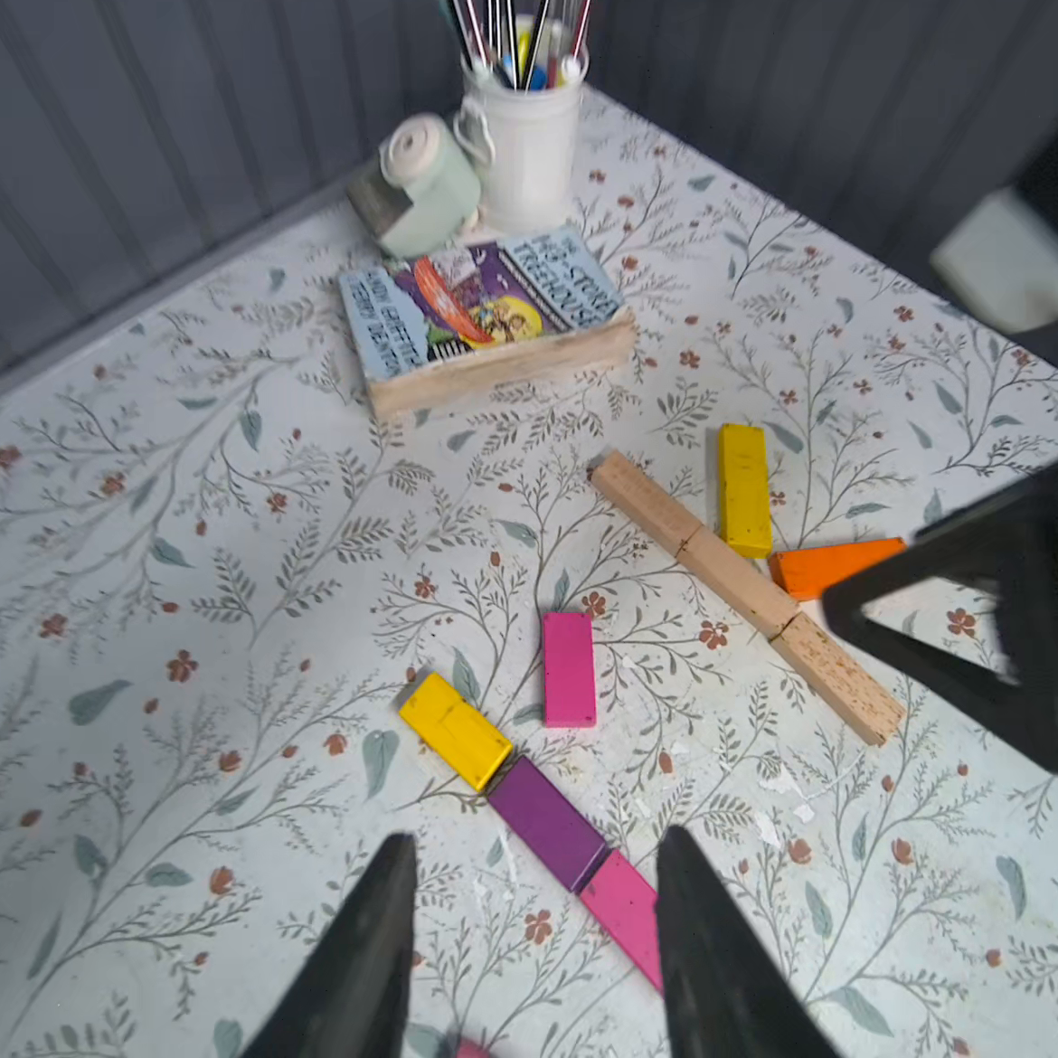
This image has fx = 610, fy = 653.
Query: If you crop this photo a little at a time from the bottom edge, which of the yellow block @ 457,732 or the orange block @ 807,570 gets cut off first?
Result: The yellow block.
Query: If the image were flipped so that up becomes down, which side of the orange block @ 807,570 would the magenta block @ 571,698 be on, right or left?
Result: Left.
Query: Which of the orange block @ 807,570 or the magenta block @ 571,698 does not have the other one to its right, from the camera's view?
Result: The orange block.
